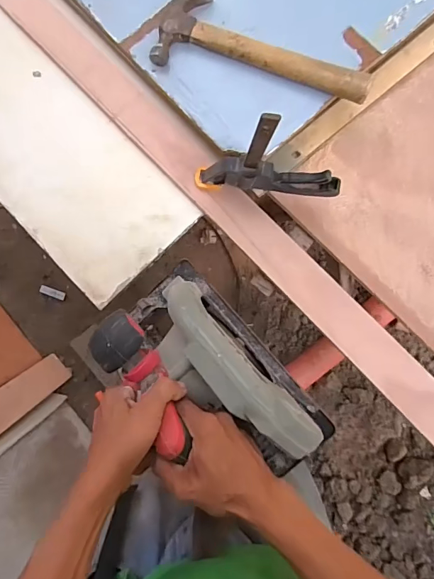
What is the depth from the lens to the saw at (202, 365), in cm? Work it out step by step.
Edge pixels: (139, 300), (294, 466)
Real span across the line of sight ≈ 27.6 cm
Span in the image = √((294 − 139)² + (466 − 300)²) = 227 px
Focal length ≈ 420 px
Distance from the camera = focal length × real span ÷ span in the image = 420 × 27.6 ÷ 227 = 51.1 cm
